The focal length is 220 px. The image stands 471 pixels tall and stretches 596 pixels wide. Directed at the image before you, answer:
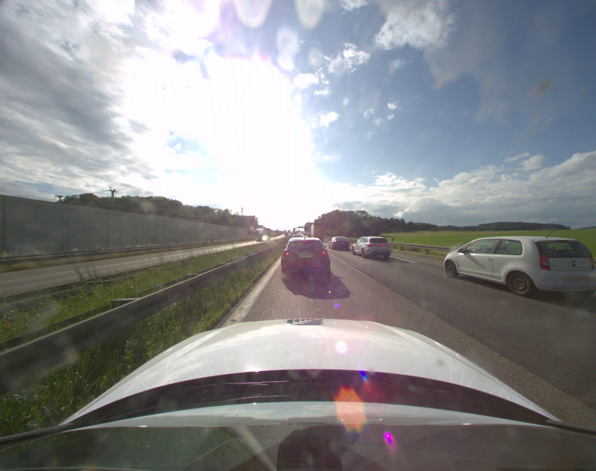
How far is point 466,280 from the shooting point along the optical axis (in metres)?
7.17

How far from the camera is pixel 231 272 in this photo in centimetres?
736

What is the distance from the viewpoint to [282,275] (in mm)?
7565

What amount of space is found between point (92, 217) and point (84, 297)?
31.5m

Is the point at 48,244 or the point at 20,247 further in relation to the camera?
the point at 48,244

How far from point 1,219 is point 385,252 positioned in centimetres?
3082

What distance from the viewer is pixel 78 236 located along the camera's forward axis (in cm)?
2523

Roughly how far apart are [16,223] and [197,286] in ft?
90.6

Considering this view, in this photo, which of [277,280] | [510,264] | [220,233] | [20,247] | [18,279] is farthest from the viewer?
[220,233]

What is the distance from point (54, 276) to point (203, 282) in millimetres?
11573

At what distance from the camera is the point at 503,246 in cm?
599

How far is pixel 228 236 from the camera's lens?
7919 cm

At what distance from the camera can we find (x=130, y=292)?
3.70 meters

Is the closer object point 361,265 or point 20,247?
point 361,265

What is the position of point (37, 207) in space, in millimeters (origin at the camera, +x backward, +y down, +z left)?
(-21324, -2525, 25271)

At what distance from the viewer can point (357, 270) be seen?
31.3 feet

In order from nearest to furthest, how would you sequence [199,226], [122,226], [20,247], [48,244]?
[20,247] → [48,244] → [122,226] → [199,226]

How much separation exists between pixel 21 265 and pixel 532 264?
26.0 metres

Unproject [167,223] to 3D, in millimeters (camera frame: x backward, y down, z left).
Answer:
(-42325, -1936, 25588)

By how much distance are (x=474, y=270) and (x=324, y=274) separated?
4.63 m

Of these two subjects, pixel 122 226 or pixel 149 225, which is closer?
pixel 122 226

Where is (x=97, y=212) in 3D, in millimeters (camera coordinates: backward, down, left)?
(-27711, -2707, 25416)

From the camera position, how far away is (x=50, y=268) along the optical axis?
15.4 meters
